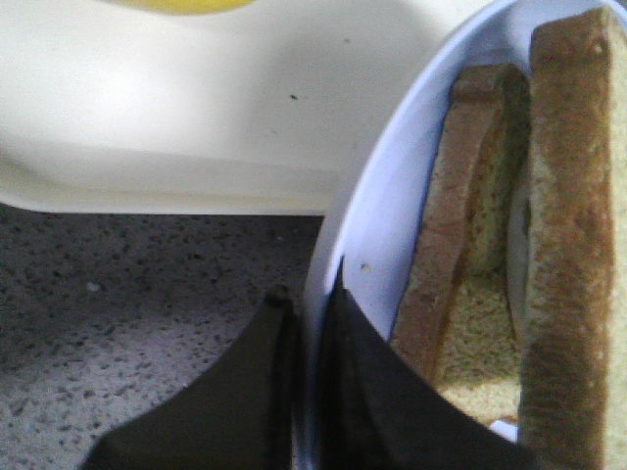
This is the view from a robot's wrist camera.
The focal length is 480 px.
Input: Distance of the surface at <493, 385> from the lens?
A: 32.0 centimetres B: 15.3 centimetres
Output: B
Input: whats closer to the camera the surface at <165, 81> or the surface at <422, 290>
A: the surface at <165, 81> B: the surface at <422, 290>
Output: B
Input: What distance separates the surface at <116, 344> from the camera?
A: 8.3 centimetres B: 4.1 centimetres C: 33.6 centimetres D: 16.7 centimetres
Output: D
